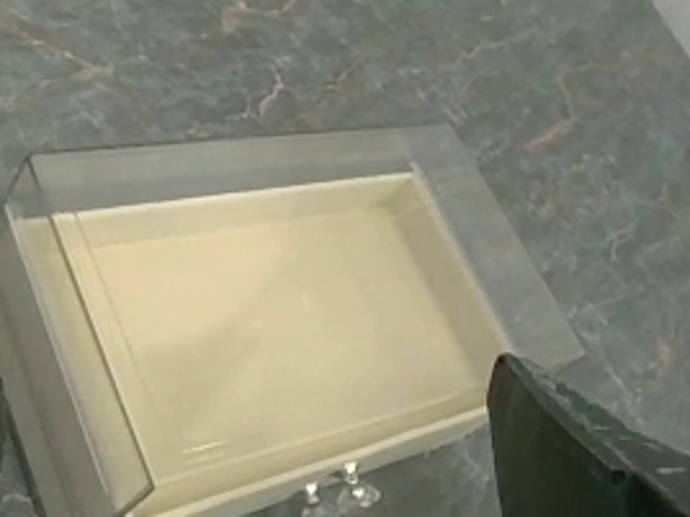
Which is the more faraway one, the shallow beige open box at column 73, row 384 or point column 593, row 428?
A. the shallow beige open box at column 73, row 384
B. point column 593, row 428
A.

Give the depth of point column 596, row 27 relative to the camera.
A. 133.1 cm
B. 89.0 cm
B.

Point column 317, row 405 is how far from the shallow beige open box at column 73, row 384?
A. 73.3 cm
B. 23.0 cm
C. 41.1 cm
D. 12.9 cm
D.

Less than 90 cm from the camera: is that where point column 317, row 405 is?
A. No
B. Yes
B.

